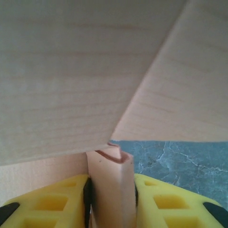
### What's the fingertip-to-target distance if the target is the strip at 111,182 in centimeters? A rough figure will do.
Around 2cm.

